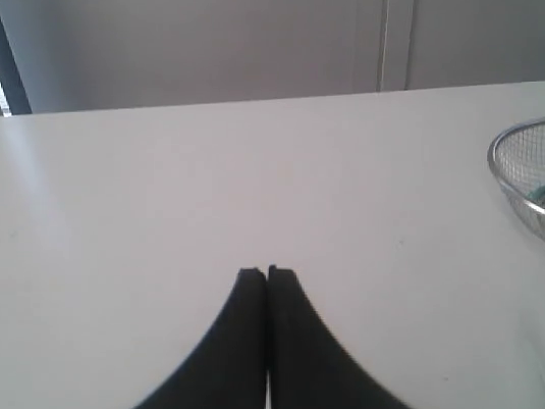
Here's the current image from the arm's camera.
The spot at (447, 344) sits 36.1 cm from the camera.
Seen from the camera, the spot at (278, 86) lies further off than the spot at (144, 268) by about 67.7 cm.
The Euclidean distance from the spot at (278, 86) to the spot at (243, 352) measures 107.1 cm.
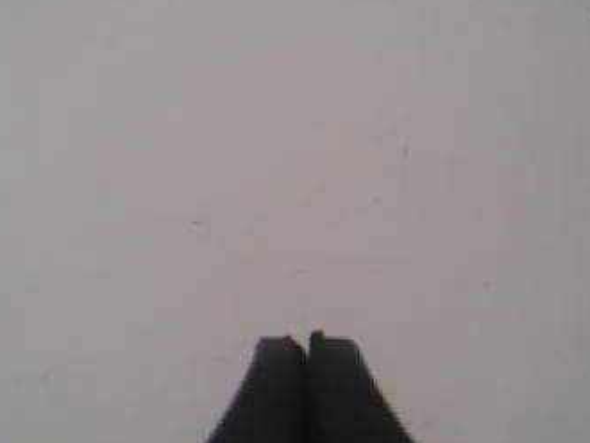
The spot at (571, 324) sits 28.3 cm from the camera.
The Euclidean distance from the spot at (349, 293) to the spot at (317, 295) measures 1.1 cm.
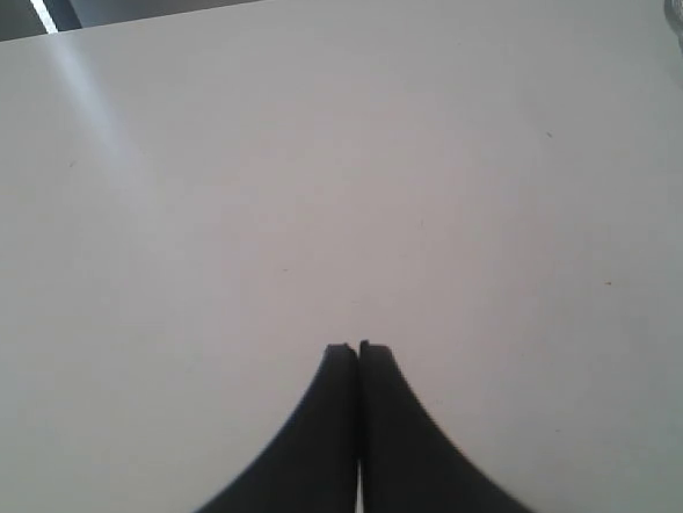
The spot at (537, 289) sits 30.0 cm from the camera.
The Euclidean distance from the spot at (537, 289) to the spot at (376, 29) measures 36.7 cm.
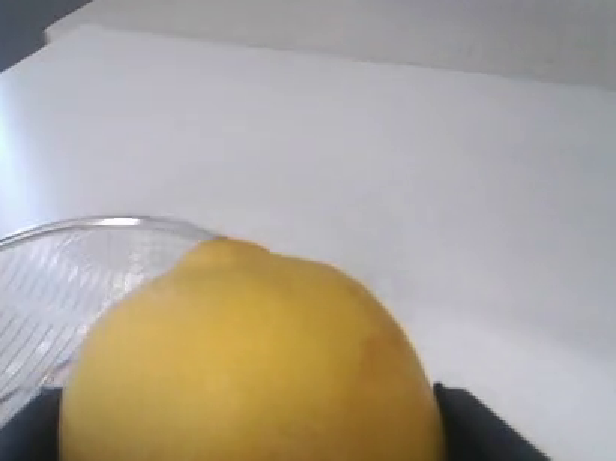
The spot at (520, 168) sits 53.9 cm from the camera.
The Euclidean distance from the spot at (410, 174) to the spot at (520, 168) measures 7.6 cm.
